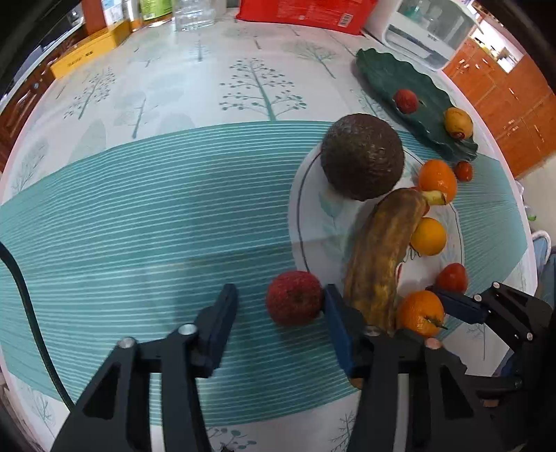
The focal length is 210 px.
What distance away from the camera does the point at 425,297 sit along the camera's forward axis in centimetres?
11.8

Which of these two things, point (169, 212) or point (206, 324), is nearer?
point (206, 324)

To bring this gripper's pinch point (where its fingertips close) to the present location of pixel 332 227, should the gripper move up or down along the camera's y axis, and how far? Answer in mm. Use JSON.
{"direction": "up", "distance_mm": 40}

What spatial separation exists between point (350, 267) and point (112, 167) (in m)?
0.20

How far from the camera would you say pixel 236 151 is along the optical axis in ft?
0.51

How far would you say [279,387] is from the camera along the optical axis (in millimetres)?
113

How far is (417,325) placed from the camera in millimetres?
109

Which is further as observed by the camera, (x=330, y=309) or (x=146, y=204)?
(x=146, y=204)

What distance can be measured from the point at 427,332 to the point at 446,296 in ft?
0.12

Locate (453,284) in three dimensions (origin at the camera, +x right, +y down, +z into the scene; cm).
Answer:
(14.8, 4.2, 13.0)

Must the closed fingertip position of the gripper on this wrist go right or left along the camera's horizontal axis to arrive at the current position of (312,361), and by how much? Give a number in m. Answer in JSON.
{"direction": "right", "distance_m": 0.023}

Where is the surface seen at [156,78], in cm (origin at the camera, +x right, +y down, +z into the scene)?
(-14.2, -18.5, 17.0)

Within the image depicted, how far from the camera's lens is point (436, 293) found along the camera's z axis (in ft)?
0.42

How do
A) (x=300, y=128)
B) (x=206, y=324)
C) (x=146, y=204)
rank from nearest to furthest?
(x=206, y=324), (x=146, y=204), (x=300, y=128)

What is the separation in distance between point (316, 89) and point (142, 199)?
8.09 inches

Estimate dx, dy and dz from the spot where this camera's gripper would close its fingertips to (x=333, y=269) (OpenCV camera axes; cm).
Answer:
(3.8, -1.1, 1.0)

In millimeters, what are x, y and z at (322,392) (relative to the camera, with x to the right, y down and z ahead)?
(31, 107, 115)

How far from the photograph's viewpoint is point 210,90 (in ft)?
0.56

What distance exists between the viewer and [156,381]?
10.0 centimetres

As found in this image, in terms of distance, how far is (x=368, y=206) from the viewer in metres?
0.16

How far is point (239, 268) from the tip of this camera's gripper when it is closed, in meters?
0.03

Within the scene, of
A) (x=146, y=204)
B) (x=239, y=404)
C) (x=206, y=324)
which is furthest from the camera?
(x=146, y=204)

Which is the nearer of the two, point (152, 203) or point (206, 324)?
point (206, 324)

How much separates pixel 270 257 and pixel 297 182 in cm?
6.0

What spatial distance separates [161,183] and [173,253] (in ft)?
0.18

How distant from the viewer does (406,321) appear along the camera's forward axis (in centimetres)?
11.7

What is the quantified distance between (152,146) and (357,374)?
0.20 metres
